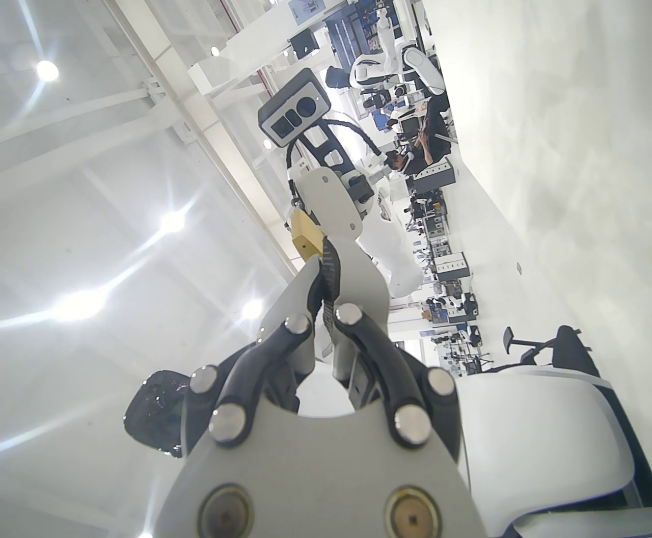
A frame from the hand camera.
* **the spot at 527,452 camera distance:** 0.288 m
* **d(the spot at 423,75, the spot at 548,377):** 2.462 m
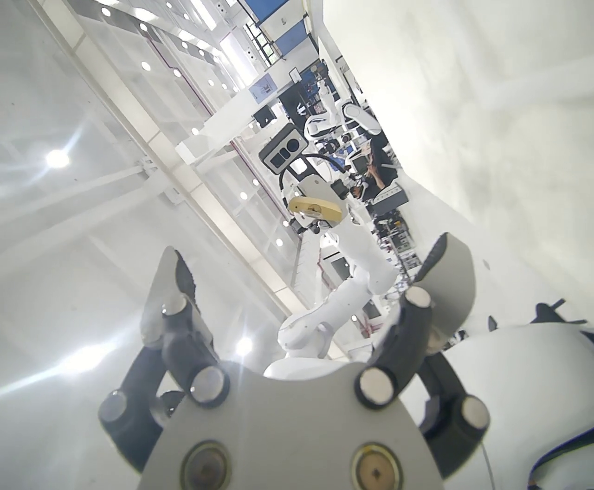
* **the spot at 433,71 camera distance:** 0.294 m
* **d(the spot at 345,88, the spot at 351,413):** 2.609 m
